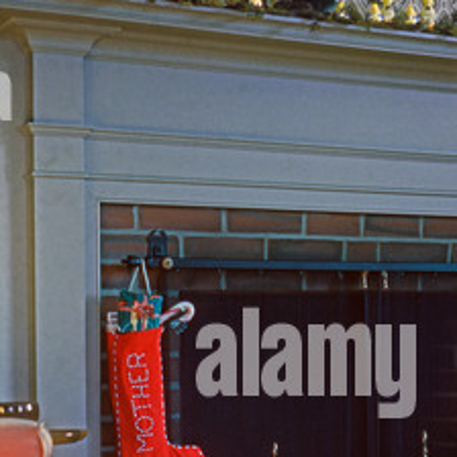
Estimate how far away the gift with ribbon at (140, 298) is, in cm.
356.8
